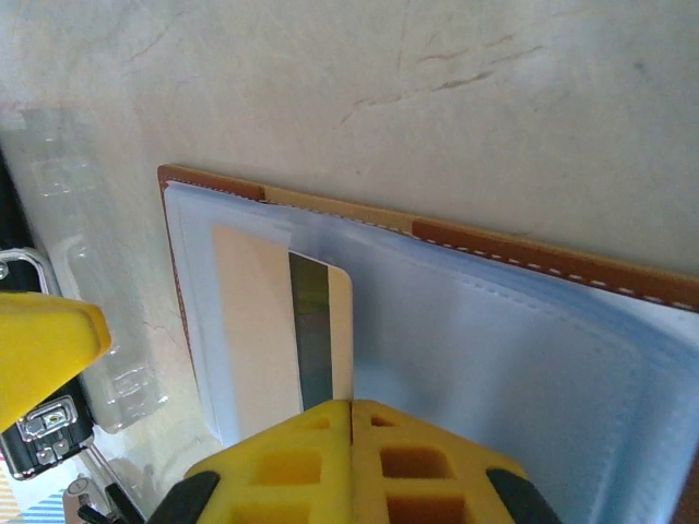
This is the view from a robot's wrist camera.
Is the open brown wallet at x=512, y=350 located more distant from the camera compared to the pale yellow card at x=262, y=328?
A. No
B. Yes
A
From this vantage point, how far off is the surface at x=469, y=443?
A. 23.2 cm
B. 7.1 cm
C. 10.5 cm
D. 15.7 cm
B
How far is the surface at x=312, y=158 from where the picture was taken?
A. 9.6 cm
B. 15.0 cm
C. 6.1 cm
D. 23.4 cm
A
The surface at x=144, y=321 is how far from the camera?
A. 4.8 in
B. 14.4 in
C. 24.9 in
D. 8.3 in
D
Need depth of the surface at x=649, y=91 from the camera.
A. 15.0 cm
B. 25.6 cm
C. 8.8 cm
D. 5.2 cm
D
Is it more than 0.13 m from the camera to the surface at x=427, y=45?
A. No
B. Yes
A
